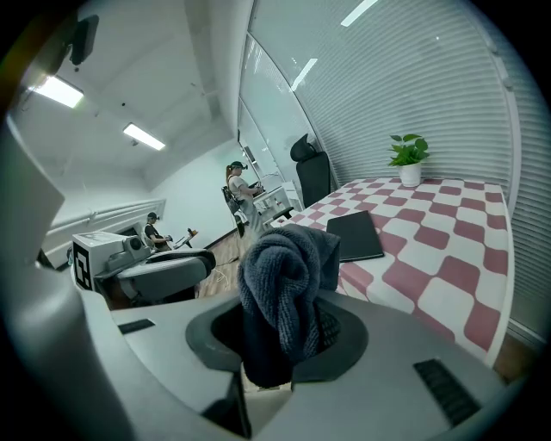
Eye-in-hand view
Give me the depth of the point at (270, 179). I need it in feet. 7ft
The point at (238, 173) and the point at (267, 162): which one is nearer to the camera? the point at (238, 173)
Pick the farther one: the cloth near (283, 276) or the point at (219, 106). the point at (219, 106)
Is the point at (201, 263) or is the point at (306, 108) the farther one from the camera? the point at (306, 108)
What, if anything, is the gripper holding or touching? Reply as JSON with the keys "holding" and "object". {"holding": true, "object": "dark blue-grey textured cloth"}
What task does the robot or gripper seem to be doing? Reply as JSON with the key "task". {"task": "picking up or moving a piece of fabric near a table"}
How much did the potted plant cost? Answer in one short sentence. I can't tell the plant's price from the photo.
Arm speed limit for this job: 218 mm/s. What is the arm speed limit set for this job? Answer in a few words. 218 mm/s
